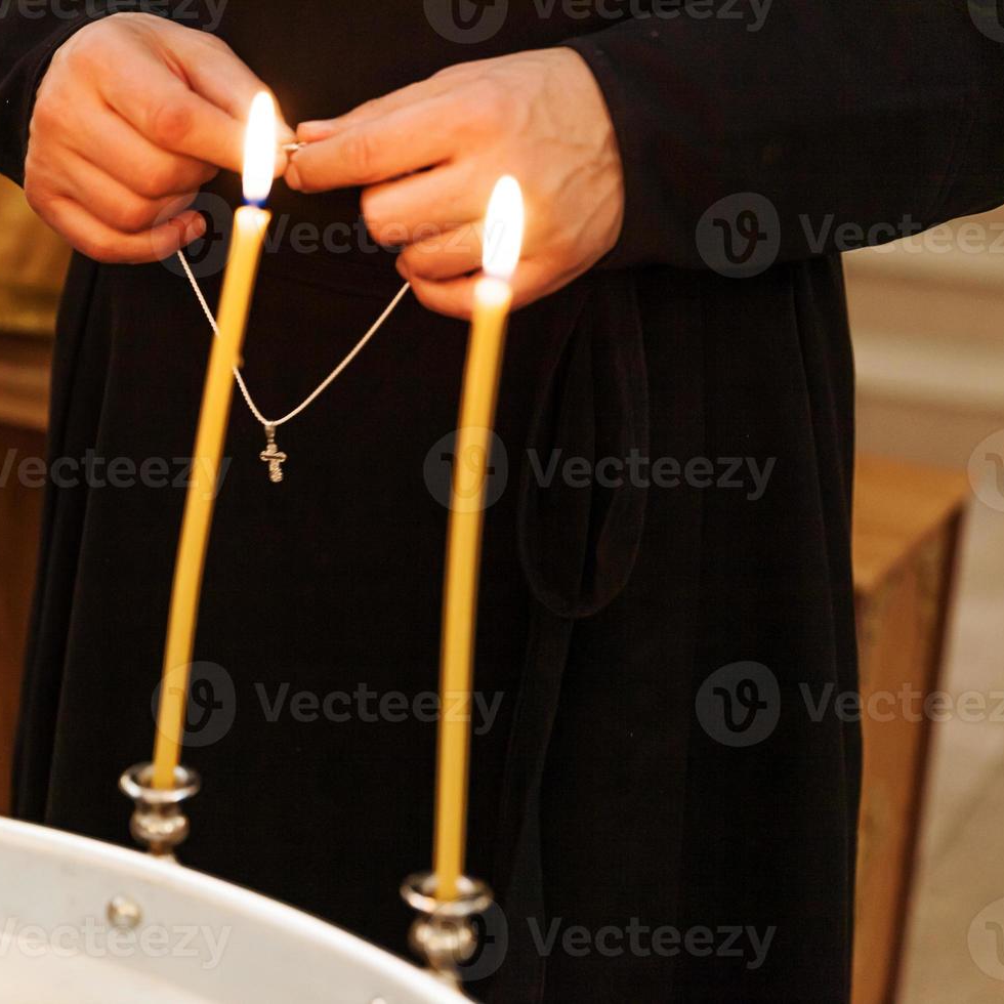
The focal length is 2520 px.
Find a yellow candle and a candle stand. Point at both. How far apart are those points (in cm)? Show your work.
Yellow candle: pixel (471, 519), depth ~ 65.4 cm
Candle stand: pixel (446, 921), depth ~ 68.3 cm
Offset across the image ~ 10.9 cm
Depth offset = 68.3 - 65.4 = 2.9 cm
Distance = sqrt(offset across the image**2 + depth offset**2) = sqrt(10.9**2 + 2.9**2) = 11.3 cm
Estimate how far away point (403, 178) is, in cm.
93.5
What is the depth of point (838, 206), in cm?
98.3
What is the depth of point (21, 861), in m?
0.701
